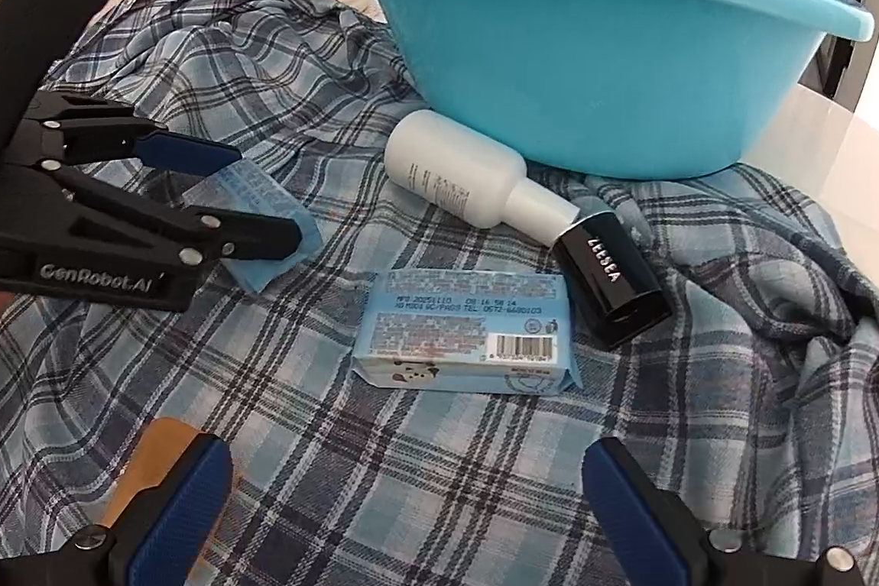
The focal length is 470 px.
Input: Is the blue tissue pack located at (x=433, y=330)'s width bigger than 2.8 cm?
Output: Yes.
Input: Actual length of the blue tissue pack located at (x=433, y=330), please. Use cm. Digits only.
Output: 7.4
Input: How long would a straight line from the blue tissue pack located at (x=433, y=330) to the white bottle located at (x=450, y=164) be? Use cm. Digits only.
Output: 7.6
